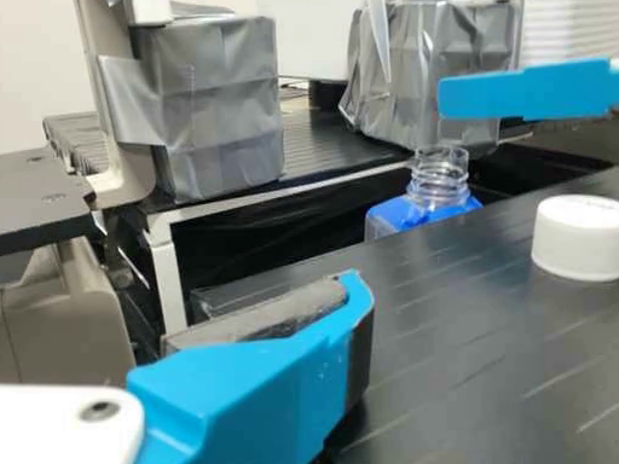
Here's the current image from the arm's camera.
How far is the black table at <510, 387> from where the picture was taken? 17.1 centimetres
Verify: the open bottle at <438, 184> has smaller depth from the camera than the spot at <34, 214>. no
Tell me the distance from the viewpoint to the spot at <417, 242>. 27.4 centimetres
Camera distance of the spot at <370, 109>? 47.9 centimetres
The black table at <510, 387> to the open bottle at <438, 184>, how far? 17.0 centimetres
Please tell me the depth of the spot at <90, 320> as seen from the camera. 32.5 centimetres
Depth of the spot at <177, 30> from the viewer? 31.4 centimetres
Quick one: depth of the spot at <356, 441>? 15.3 centimetres
